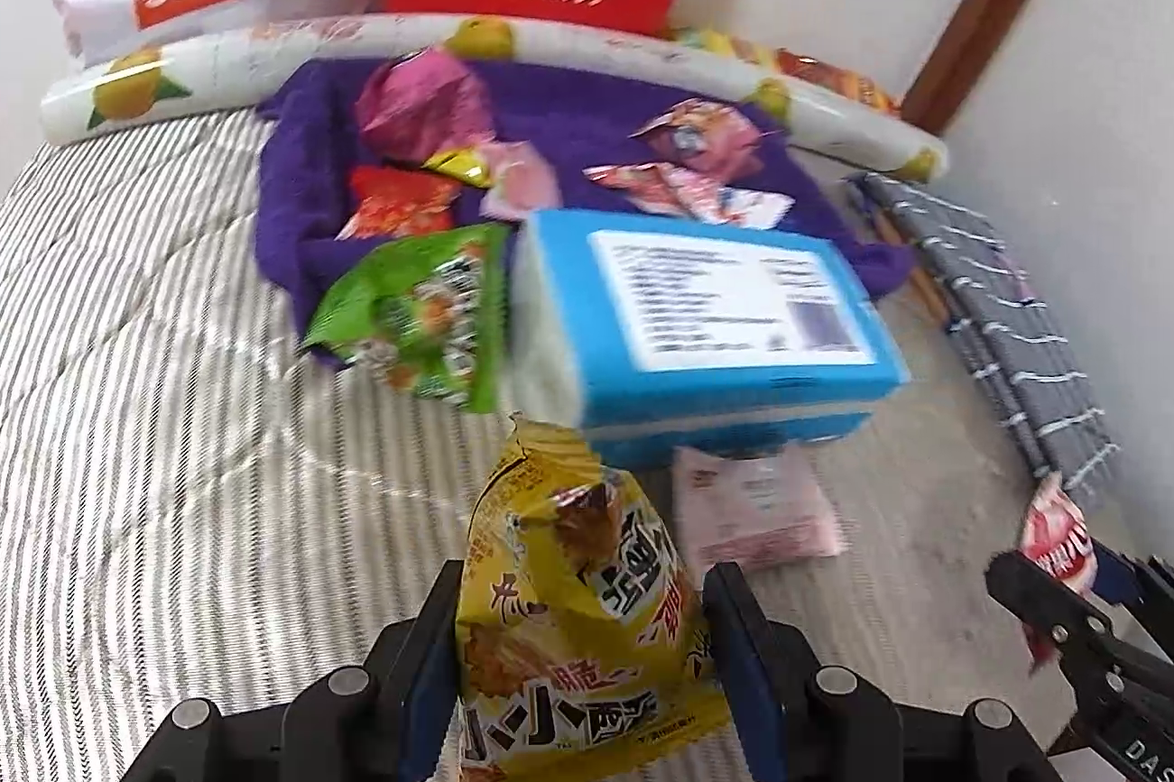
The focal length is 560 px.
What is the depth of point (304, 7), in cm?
25.8
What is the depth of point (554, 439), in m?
0.114
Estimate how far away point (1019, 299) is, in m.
0.417
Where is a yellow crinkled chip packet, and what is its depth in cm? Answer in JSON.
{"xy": [578, 619], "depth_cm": 8.7}
